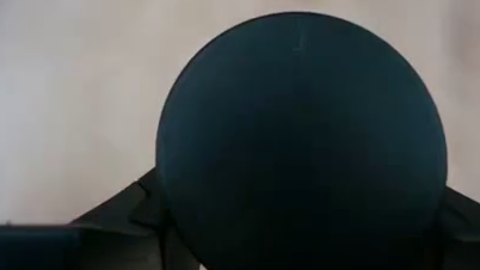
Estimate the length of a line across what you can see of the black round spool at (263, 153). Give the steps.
Physical size ≈ 4.8 cm
Edges: (157, 153), (445, 153)
Size in pixels = 445 - 157 = 288 px
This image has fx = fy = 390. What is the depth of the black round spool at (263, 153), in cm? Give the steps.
Depth = focal length * physical size / size in pixels = 390 * 4.8 / 288 = 6.5 cm
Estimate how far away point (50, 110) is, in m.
0.293
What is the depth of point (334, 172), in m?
0.062
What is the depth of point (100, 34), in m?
0.313
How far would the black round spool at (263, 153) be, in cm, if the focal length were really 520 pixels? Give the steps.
Depth = focal length * physical size / size in pixels = 520 * 4.8 / 288 = 8.7 cm
